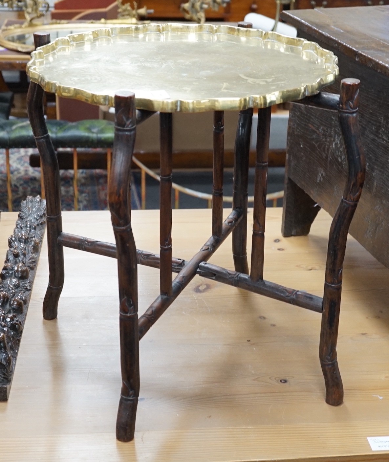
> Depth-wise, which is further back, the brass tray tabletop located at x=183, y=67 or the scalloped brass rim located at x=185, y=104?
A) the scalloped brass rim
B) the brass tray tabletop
B
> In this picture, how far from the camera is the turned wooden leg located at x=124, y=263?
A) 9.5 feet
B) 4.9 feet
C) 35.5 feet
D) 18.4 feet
B
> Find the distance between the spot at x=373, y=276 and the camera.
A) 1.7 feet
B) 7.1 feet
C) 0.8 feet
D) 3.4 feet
B
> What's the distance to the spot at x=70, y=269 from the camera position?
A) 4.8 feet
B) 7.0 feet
B
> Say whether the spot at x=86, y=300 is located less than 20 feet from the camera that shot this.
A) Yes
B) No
A
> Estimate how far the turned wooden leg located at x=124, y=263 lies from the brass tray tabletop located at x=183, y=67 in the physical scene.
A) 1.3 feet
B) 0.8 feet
A
